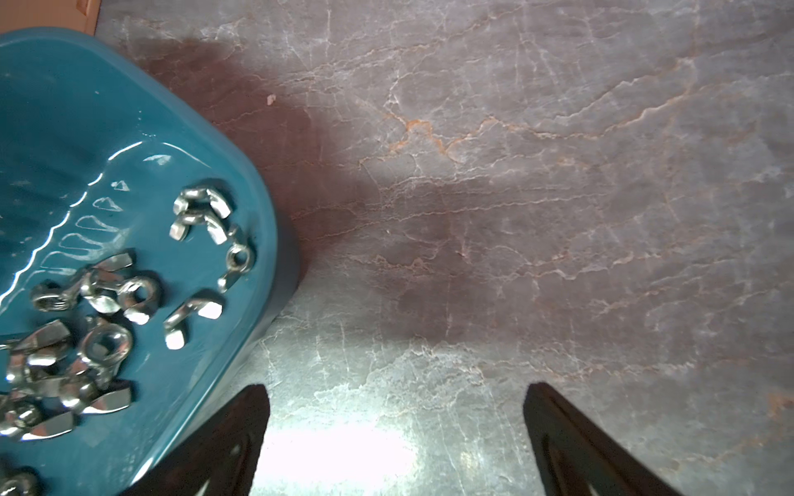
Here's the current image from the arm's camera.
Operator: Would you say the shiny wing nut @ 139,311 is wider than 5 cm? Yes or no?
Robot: no
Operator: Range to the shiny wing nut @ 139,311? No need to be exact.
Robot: Roughly 0.16 m from the viewpoint.
